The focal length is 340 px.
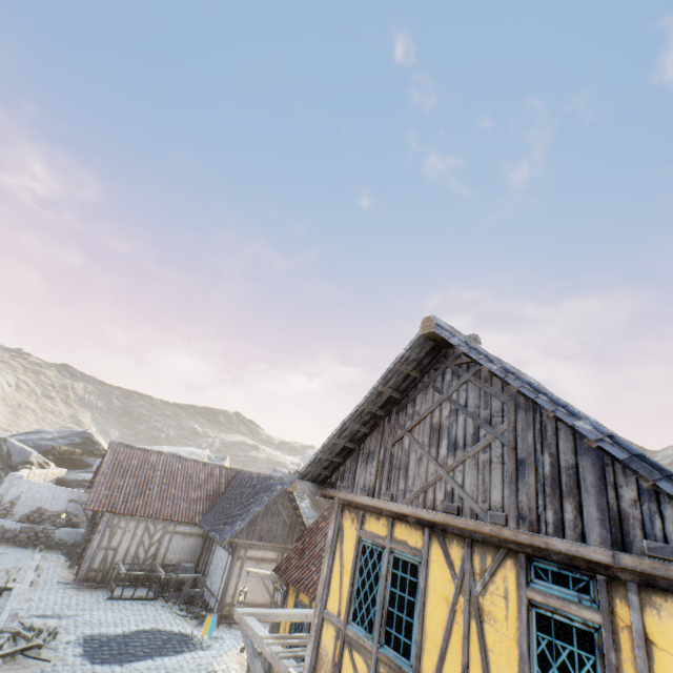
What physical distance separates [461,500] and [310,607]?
30.1ft

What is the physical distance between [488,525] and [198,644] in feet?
45.9

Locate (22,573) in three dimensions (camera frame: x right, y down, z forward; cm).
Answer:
(-1393, 1053, 1494)

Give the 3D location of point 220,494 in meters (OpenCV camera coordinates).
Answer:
(-7.08, 9.64, 20.50)

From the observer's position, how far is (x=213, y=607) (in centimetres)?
1495

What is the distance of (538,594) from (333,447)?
3.86 m

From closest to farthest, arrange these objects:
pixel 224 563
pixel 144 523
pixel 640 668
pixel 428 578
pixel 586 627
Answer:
pixel 640 668, pixel 586 627, pixel 428 578, pixel 224 563, pixel 144 523

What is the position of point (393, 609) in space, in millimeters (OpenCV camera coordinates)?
(874, 4159, 5129)

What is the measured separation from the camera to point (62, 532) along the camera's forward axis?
1938 cm

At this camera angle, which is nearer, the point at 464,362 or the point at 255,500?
the point at 464,362

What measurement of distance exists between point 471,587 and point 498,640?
1.80ft

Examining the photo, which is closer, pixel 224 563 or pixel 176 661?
pixel 176 661

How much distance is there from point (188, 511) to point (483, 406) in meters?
19.1

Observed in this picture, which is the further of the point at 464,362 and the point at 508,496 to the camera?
the point at 464,362

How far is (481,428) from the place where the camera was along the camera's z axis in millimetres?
4887

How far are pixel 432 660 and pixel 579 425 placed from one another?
3.72 m

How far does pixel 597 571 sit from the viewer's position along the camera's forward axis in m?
3.46

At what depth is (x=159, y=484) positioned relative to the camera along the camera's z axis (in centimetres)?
1881

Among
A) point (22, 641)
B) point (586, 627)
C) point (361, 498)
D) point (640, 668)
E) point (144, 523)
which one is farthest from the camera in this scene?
point (144, 523)

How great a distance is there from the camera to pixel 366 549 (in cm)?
600

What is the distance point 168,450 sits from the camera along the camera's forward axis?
37.7m

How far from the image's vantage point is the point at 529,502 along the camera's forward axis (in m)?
3.98

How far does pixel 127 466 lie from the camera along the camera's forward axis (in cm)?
1867
